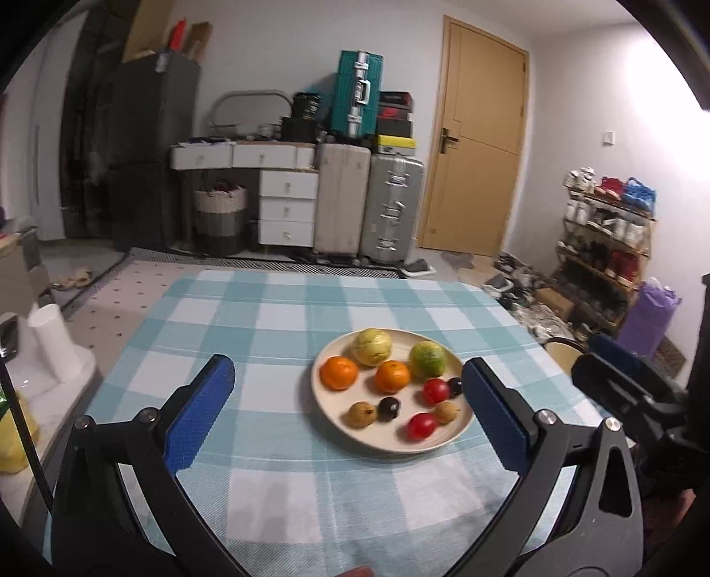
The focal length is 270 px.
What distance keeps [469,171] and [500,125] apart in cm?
56.8

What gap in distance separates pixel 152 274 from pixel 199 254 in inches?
14.71

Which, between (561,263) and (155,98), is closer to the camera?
(155,98)

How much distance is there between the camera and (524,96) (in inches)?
67.99

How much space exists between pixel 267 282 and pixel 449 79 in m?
2.240

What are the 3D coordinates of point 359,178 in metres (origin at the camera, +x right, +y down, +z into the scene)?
(0.066, -0.599, 1.563)

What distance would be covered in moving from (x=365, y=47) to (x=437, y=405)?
2299mm

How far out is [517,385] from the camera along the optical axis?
325mm

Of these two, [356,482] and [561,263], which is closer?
[356,482]

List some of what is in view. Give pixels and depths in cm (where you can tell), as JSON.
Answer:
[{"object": "green-and-yellow citrus", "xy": [427, 359], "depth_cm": 31.1}, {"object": "tan wooden door", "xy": [479, 137], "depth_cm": 192.7}, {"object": "round cream plate", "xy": [386, 444]}, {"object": "yellow-green guava", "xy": [372, 346], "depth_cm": 32.3}, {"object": "desk stand white drawers", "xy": [287, 208], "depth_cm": 162.1}]

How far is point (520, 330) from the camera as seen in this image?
46.3cm

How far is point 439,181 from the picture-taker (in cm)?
209.0

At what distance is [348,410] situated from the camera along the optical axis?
10.89 inches

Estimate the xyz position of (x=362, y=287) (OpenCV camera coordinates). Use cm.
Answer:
(2.9, 1.9, 56.0)

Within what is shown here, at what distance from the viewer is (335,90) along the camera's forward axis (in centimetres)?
136.6

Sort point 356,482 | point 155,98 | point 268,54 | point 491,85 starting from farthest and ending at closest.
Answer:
point 491,85, point 268,54, point 155,98, point 356,482

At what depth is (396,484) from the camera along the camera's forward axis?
7.82 inches

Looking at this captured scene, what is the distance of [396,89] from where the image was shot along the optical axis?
1723 mm
